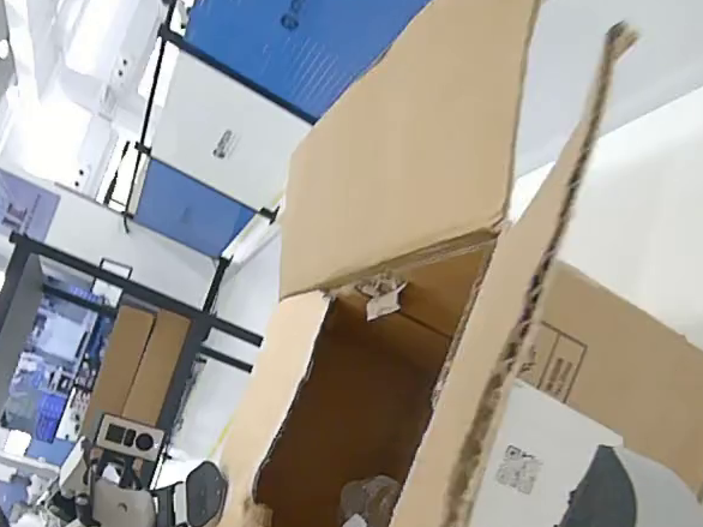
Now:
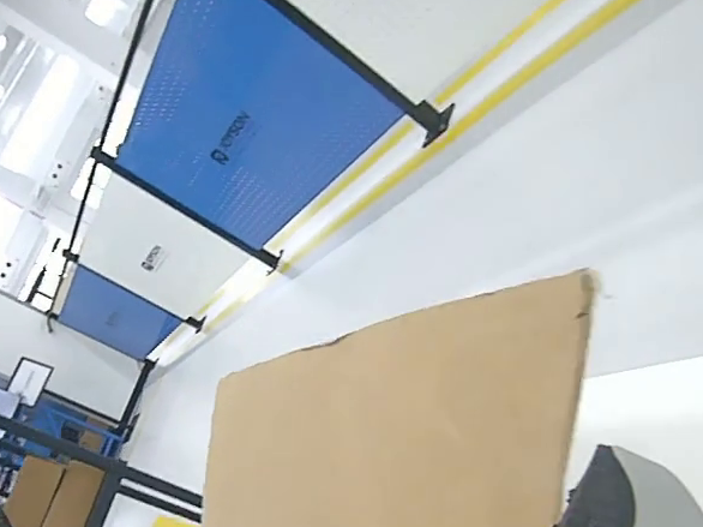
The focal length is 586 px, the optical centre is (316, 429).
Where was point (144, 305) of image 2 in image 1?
[217, 197]
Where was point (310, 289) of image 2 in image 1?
hidden
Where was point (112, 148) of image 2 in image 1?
[179, 25]
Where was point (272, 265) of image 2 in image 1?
hidden
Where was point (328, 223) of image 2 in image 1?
hidden
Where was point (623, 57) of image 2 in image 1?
out of view
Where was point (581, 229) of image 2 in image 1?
[662, 69]
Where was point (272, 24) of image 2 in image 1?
out of view
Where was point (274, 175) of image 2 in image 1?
[338, 48]
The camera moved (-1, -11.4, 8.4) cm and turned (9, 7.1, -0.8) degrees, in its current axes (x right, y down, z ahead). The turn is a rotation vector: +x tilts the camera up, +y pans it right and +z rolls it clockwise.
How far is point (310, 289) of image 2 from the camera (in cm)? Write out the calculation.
In image 1: hidden, so can't triangulate
Depth by eye ≈ 274.6 cm
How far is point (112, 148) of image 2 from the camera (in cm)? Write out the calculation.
In image 1: (179, 25)
Lens distortion: too large to triangulate
Depth by eye ≈ 279.4 cm
